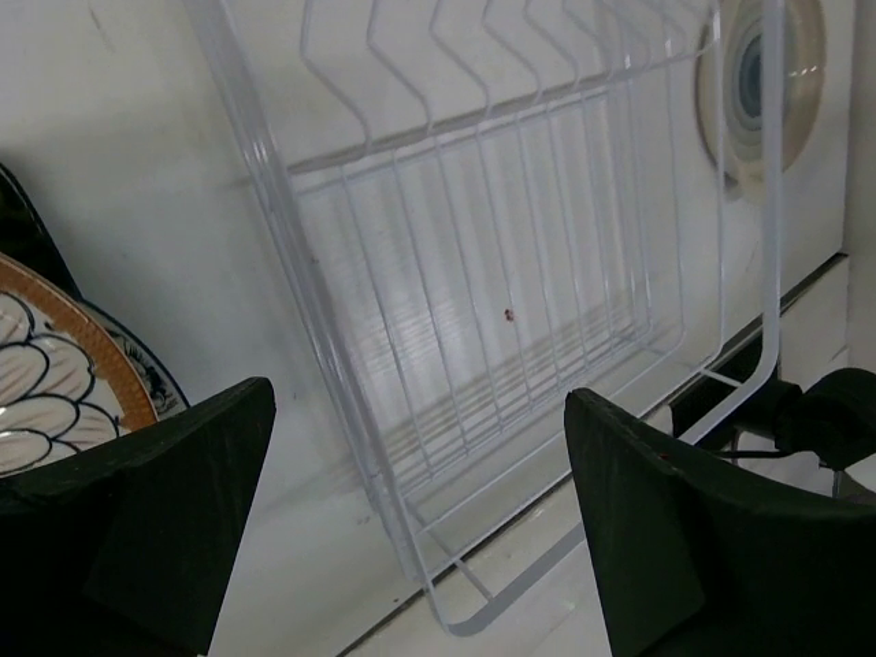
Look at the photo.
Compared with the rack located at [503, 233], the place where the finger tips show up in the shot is lower.
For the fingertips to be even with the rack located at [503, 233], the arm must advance 21 cm.
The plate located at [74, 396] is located 14 cm from the end effector's fingertips.
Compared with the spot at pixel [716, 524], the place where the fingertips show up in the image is higher.
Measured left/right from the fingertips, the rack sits 5 cm to the right.
